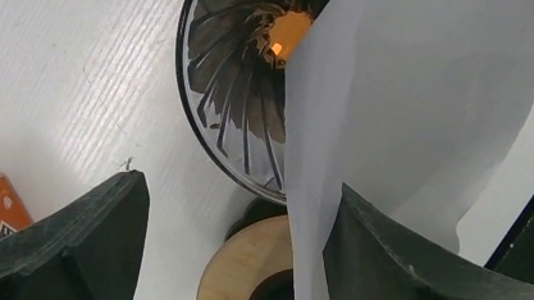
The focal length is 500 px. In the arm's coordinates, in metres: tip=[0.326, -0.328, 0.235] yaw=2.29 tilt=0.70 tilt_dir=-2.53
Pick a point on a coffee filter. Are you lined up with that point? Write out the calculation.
Coffee filter: at (420, 95)
Going straight down, the gripper lands at: (227, 161)
Gap right in the picture ≈ 0.051 m
Gap up in the picture ≈ 0.027 m
Picture right, in the arm's axes = (cos(yaw), sin(yaw)) = (cos(2.29), sin(2.29)) = (-0.659, 0.752)
Picture up, in the arm's axes = (-sin(yaw), cos(yaw)) = (-0.752, -0.659)
Move = gap right × picture right + gap up × picture up = 0.051 × (-0.659, 0.752) + 0.027 × (-0.752, -0.659) = (-0.054, 0.021) m
Target = tip + move = (0.326, -0.328) + (-0.054, 0.021) = (0.272, -0.307) m
Distance to move = √((-0.054)² + 0.021²) = 0.058 m
Lined up (within 0.02 m)? 0.058 ≥ 0.02, so no
